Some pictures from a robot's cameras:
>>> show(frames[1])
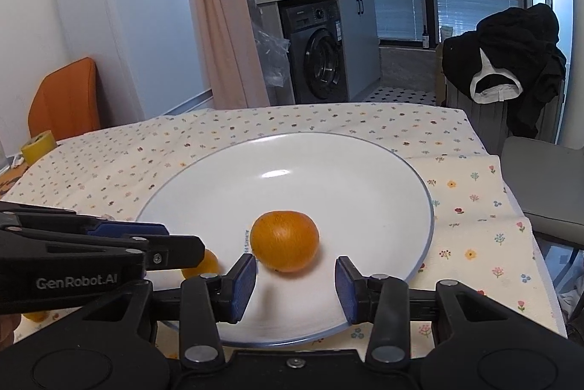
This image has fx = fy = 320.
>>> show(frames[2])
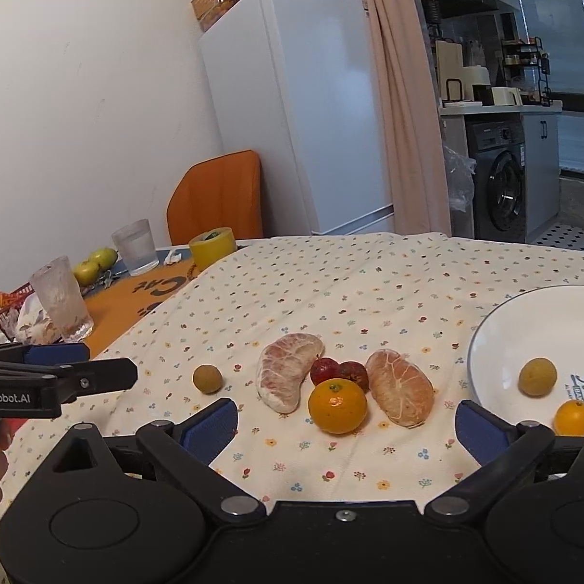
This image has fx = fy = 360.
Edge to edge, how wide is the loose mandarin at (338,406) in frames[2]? 3.9 cm or so.
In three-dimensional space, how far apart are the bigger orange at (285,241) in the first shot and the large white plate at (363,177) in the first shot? Straight line: 10.6 cm.
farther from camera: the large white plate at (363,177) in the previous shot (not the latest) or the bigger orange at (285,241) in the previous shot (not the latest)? The large white plate is deeper.
